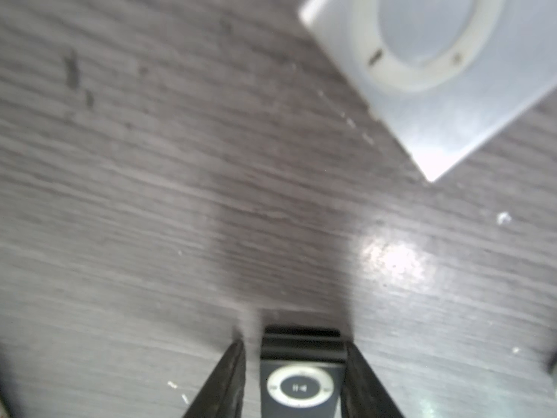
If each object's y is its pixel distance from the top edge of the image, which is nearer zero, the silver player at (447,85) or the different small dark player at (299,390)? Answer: the silver player
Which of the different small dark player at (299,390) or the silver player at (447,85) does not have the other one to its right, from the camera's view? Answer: the silver player
